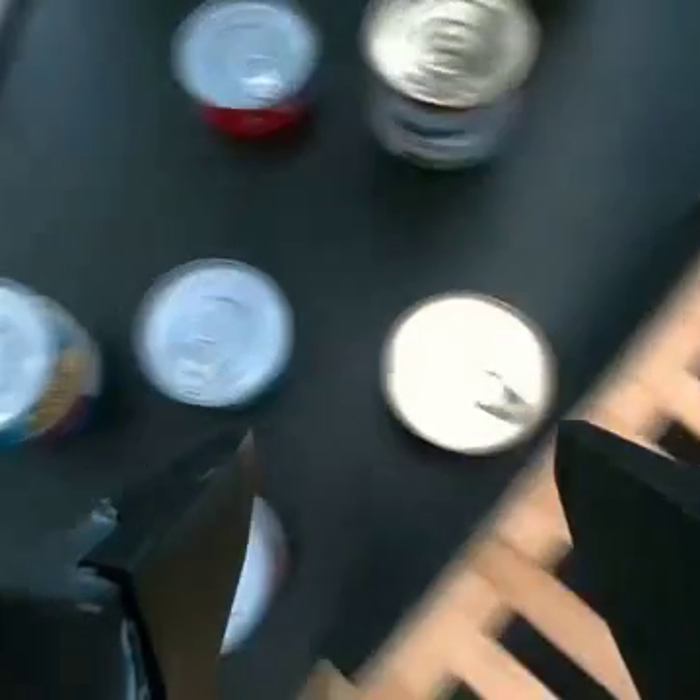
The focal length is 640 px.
Q: Which direction must the white-lidded tin seen at (467,376) be moved, horizontally, to be centred in the photograph?
A: left
Q: Given a 21 centimetres finger opening, is the white-lidded tin seen at (467,376) narrow enough? Yes or no?
A: yes
